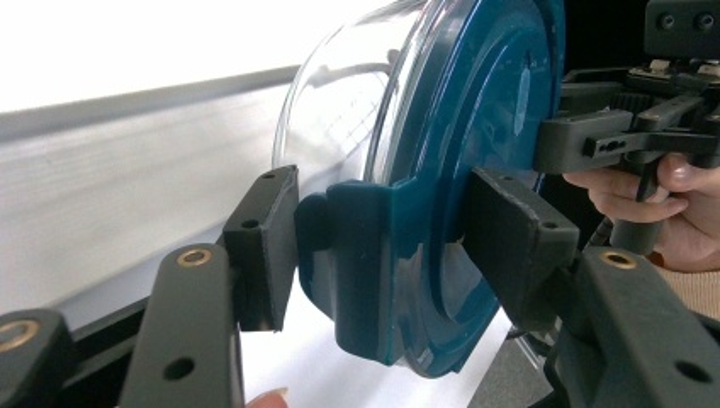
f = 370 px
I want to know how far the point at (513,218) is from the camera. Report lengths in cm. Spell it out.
nine centimetres
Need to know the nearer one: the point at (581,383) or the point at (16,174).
the point at (581,383)
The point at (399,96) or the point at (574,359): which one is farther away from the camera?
the point at (399,96)
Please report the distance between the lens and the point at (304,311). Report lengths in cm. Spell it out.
thirty-four centimetres
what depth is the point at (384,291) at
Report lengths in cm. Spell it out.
ten centimetres
